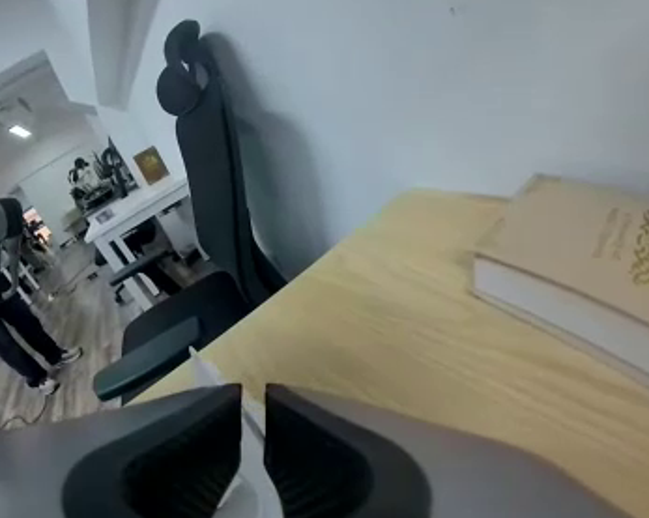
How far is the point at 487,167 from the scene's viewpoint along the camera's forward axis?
0.332m

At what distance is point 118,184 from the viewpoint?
1823 mm

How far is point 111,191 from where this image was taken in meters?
2.283

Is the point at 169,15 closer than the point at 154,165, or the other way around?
the point at 169,15

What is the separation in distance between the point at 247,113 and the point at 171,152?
3.335ft

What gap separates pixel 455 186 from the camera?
0.384m

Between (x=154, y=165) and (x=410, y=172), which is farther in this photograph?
(x=154, y=165)

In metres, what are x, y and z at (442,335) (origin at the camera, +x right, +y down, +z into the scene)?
(0.096, 0.061, 0.226)

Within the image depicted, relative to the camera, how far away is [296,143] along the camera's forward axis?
0.568m

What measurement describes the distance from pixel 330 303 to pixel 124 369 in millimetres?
422

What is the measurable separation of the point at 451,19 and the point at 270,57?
1.111ft

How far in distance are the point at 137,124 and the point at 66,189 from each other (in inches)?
157.26

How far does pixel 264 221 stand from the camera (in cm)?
94.7

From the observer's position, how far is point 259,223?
0.995 m

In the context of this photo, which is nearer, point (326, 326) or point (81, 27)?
point (326, 326)

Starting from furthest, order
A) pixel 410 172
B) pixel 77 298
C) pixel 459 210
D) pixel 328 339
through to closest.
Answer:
1. pixel 77 298
2. pixel 410 172
3. pixel 459 210
4. pixel 328 339

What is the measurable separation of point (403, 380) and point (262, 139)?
0.622m

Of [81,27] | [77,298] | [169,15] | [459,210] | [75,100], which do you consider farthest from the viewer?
[77,298]

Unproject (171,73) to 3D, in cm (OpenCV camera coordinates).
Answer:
(-37.1, -48.0, 56.7)

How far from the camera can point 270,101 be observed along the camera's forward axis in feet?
1.768

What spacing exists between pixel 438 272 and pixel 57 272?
5.710m

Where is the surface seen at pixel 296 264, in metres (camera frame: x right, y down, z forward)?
(-0.093, 0.019, 0.948)

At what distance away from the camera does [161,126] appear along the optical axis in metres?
1.190
